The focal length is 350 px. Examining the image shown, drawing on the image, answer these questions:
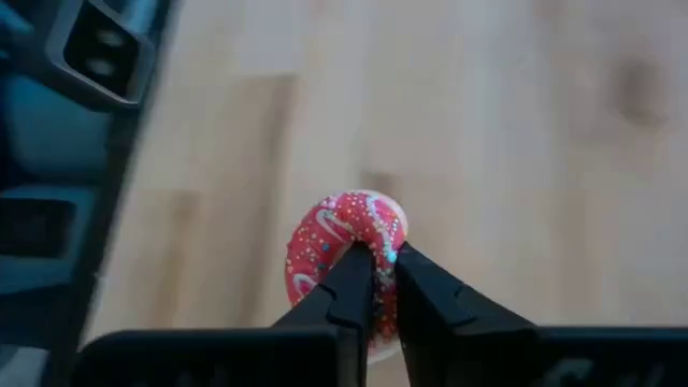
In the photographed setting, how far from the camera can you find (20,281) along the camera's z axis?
20.2cm

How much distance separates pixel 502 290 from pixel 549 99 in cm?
8.7

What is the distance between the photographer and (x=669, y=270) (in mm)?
127

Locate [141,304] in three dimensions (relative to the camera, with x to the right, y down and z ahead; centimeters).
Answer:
(-10.8, 5.7, 18.0)

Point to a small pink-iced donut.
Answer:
[343,256]

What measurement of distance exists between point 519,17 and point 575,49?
1.21 inches

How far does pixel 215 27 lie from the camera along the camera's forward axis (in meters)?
0.22

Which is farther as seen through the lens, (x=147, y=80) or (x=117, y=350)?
(x=147, y=80)

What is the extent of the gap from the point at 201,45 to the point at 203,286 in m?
0.15

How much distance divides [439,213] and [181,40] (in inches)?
7.67

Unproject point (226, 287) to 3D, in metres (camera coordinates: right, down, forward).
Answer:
(-0.060, 0.045, 0.171)

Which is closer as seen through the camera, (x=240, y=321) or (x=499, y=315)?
(x=499, y=315)

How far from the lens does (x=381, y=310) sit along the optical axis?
91 mm

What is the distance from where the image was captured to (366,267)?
0.280 ft

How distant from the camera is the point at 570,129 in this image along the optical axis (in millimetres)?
149

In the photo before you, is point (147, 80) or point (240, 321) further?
point (147, 80)

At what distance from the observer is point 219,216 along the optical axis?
0.598 feet

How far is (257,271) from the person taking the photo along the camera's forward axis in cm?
16.9
